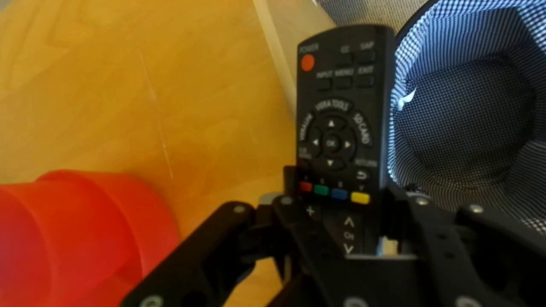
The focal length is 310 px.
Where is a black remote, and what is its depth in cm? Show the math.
Location: (346, 56)
Edges: (343, 201), (346, 26)
Size in pixels = sqrt((346 - 343)^2 + (201 - 26)^2) = 175 px
Real size ≈ 7.5 cm
Distance from the camera = focal length * real size / size in pixels = 310 * 7.5 / 175 = 13.3 cm
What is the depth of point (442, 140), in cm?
78.9
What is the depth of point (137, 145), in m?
0.231
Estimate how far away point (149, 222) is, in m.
0.197
